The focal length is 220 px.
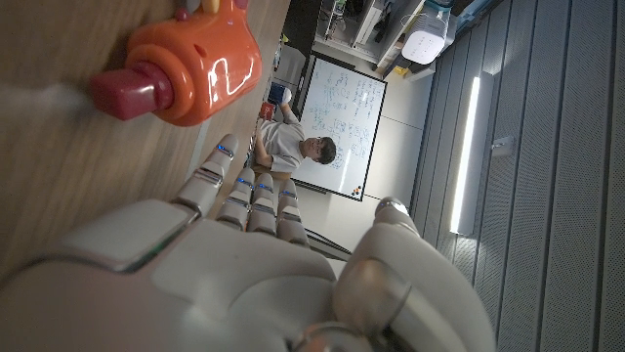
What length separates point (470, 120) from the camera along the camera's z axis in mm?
1688

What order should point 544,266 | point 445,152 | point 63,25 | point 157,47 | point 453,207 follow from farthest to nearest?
point 445,152 → point 453,207 → point 544,266 → point 157,47 → point 63,25

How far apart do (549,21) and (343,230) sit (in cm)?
202.3

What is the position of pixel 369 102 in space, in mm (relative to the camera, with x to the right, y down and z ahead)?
(598, -712, 2110)

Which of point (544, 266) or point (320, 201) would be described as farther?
point (320, 201)

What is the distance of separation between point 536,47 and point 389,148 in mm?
1216

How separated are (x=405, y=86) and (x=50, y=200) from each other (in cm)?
276.9

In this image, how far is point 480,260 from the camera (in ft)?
4.917

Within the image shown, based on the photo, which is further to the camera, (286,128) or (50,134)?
(286,128)

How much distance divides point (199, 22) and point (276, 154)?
153.4cm

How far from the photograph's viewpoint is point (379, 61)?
7.085 ft

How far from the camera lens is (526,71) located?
4.791ft

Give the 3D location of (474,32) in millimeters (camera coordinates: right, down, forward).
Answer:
(1540, -1273, 2009)

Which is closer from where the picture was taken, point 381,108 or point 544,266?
point 544,266

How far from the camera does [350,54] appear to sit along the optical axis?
223.3 cm

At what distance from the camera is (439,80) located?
92.04 inches

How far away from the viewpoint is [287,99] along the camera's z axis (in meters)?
1.100

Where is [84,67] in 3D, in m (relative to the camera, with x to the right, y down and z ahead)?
(-0.104, -0.049, 0.101)

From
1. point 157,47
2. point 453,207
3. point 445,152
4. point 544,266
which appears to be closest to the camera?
point 157,47

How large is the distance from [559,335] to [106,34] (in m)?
1.764

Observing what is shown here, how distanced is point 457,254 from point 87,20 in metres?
2.109

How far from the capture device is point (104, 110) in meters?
0.096

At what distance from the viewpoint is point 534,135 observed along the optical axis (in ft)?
4.392
